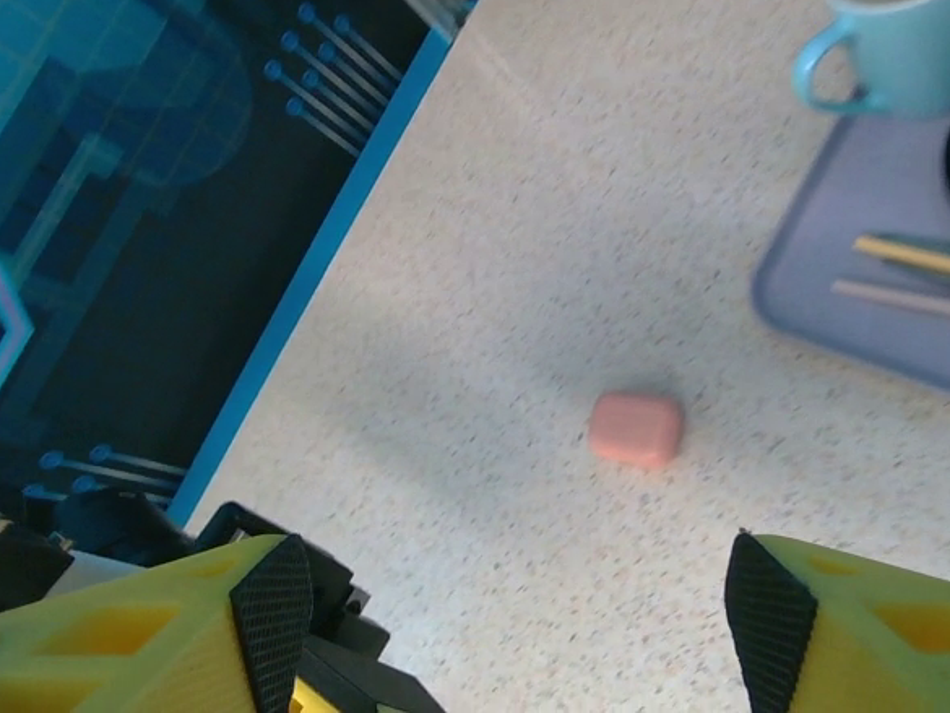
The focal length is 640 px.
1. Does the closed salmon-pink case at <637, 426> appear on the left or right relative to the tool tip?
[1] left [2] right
[2]
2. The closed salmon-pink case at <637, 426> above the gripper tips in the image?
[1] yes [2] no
[1]
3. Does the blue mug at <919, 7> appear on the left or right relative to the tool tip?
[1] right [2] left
[1]
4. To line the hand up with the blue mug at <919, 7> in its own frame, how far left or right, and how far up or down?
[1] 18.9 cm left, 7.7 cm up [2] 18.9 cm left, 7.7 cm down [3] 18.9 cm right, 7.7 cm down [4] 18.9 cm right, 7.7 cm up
[4]
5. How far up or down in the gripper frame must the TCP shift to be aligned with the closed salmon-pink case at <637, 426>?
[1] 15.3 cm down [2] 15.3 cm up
[1]
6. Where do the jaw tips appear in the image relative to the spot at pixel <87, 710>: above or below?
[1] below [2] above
[2]
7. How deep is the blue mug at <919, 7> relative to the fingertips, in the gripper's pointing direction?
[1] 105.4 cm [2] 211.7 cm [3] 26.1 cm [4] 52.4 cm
[3]
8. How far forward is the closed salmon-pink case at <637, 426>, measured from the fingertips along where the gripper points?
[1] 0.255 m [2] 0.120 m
[1]
